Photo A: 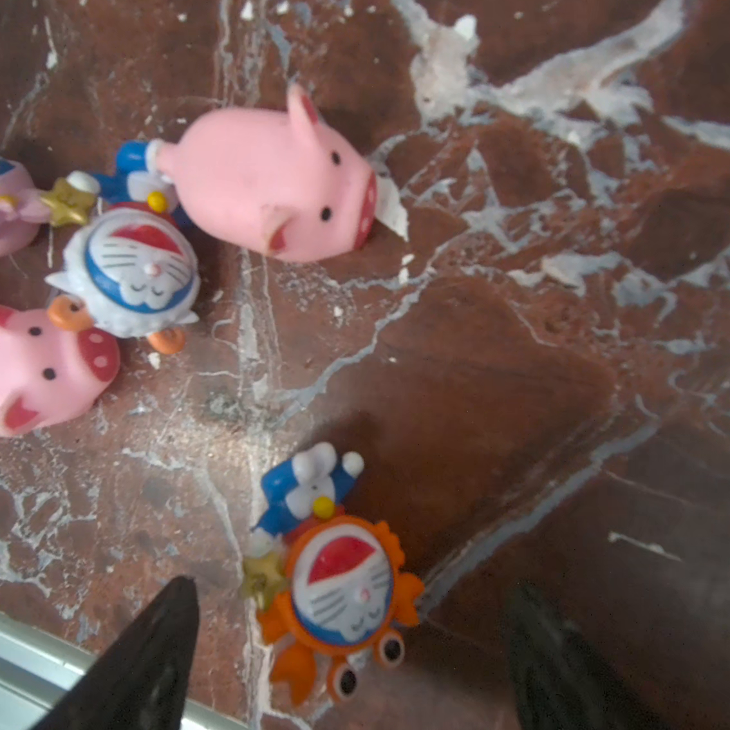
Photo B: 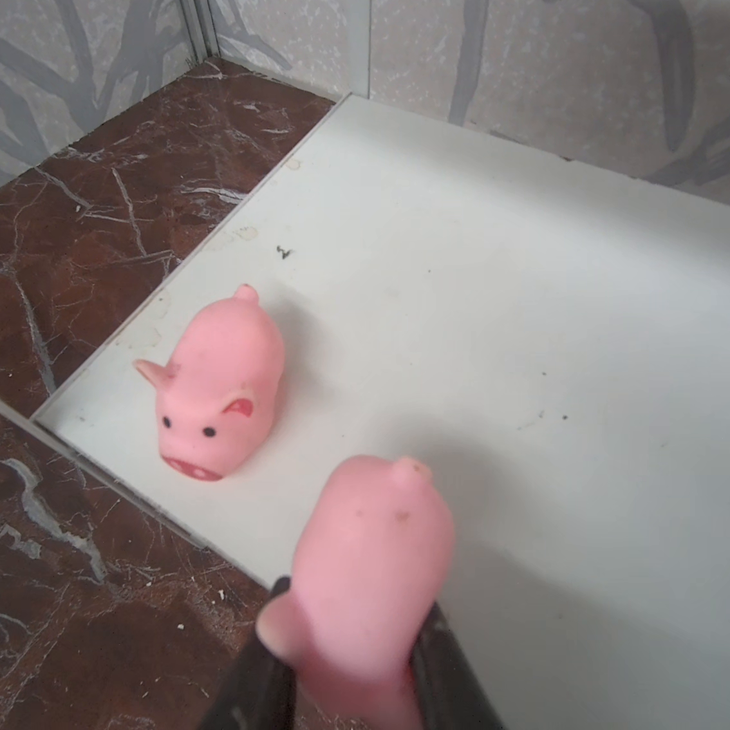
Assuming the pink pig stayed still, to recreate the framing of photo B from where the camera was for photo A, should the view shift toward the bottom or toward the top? Toward the top
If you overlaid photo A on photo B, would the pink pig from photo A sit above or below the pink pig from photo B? Above
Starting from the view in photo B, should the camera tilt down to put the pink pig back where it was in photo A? Yes
